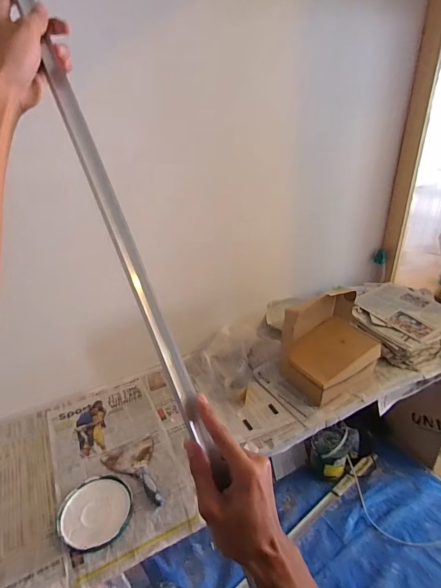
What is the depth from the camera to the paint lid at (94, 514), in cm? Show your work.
Opposite edges: (94, 477), (94, 551)
Real span across the line of sight ≈ 18.2 cm
Apparent span = 551 − 477 = 74 px
Focal length ≈ 350 px
Depth = focal length × real span ÷ apparent span = 350 × 18.2 ÷ 74 = 86.1 cm
